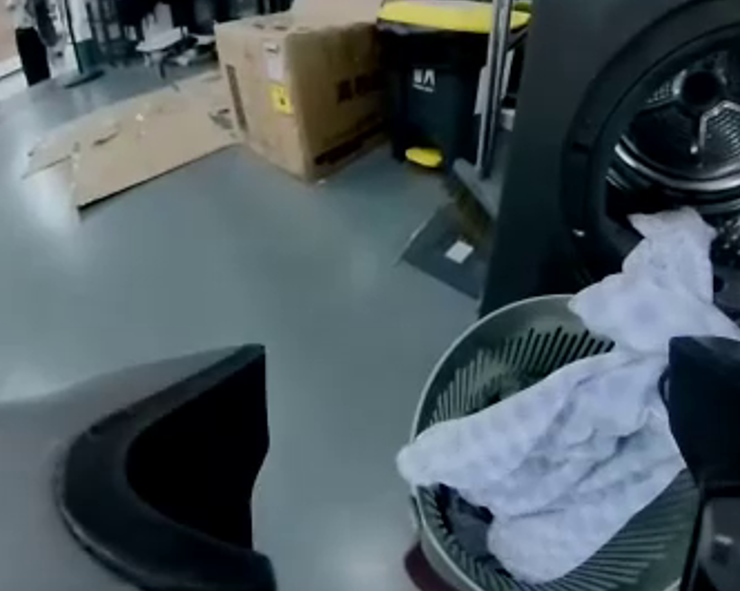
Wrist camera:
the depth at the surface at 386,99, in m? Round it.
Approximately 1.04 meters.
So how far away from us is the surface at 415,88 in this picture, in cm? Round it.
Approximately 90 centimeters.
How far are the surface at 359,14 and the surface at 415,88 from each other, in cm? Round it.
Approximately 36 centimeters.
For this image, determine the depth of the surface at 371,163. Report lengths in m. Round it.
Approximately 1.16 meters.
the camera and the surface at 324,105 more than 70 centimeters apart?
Yes.
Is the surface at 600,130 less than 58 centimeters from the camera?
Yes.
